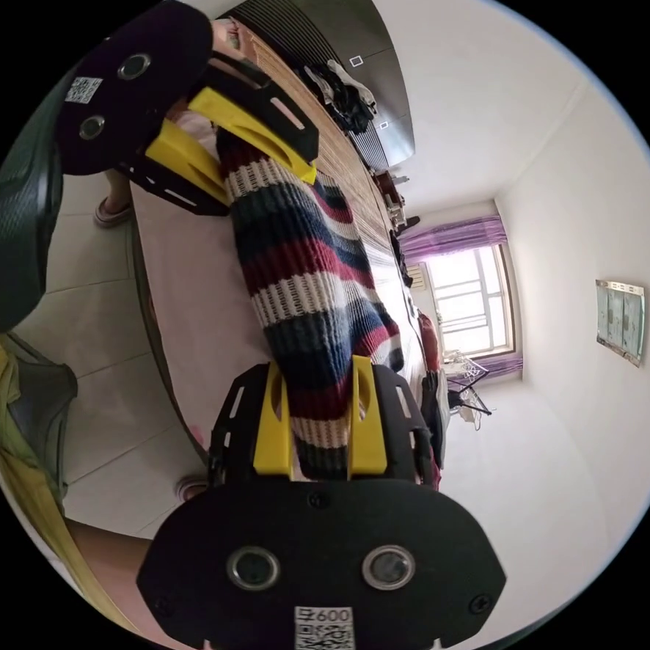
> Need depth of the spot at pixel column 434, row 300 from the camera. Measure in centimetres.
518
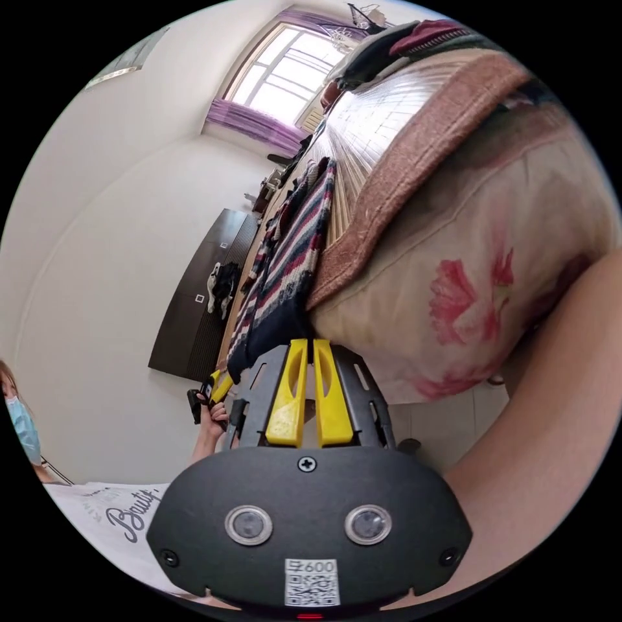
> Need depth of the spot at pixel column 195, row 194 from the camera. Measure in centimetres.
249
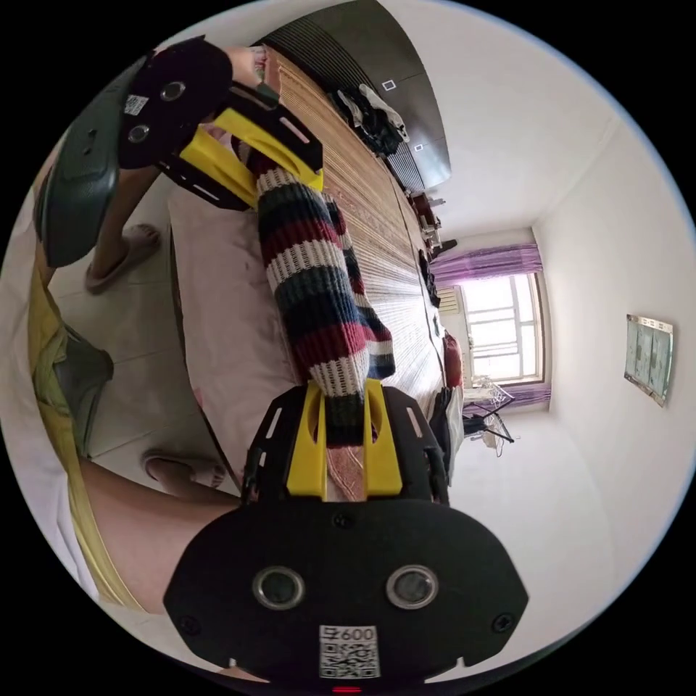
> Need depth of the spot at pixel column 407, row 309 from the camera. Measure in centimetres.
104
